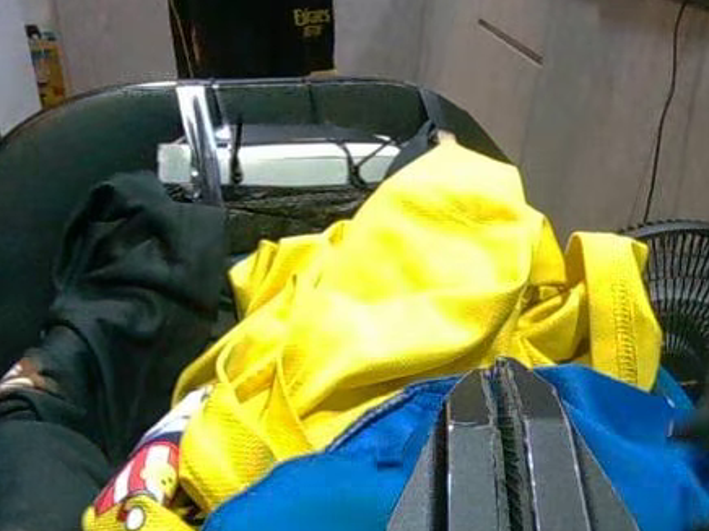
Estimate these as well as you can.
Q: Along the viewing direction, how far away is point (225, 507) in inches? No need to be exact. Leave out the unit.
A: 6
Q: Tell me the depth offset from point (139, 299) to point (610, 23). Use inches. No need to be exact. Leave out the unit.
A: 26
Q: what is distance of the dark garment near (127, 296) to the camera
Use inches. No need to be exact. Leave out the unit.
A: 13
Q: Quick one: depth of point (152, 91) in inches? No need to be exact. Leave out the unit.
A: 16
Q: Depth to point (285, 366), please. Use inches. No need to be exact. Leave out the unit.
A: 10
